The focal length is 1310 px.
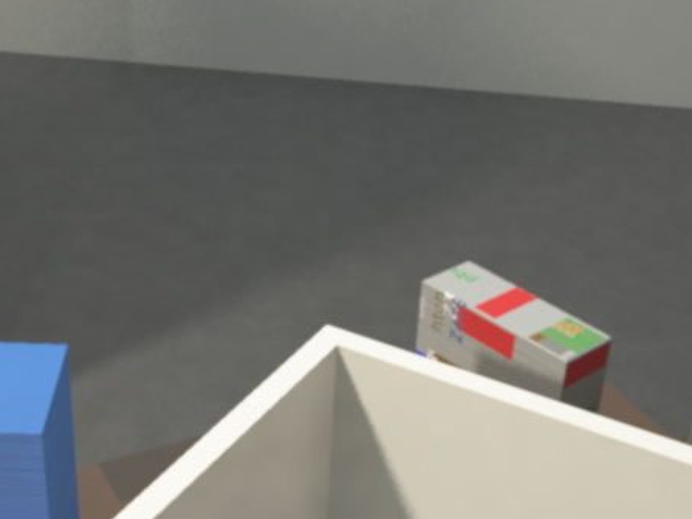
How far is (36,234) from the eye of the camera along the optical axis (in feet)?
8.05

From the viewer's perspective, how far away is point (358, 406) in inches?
16.99

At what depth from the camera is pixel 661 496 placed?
1.273 ft

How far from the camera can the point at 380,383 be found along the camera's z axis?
0.42m

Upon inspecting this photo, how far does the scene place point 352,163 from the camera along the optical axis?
9.192 ft

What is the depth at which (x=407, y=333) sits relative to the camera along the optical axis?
2.22 metres

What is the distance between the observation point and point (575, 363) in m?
0.48

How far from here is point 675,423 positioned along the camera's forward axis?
2028 mm

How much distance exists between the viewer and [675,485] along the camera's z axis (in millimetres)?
384
